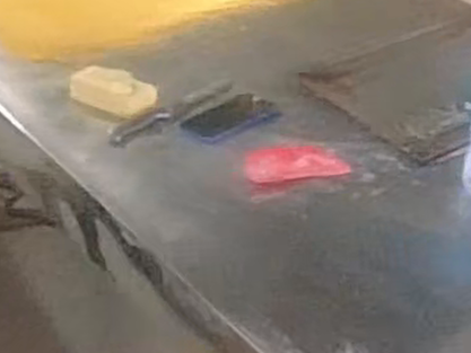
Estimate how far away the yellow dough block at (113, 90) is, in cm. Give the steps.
Edge pixels: (70, 75), (155, 108)
True span ≈ 14.7 cm
Span in pixels = √((155 − 70)² + (108 − 75)²) = 91 px
Focal length ≈ 870 px
Distance from the camera = focal length × true span ÷ span in pixels = 870 × 14.7 ÷ 91 = 140.5 cm
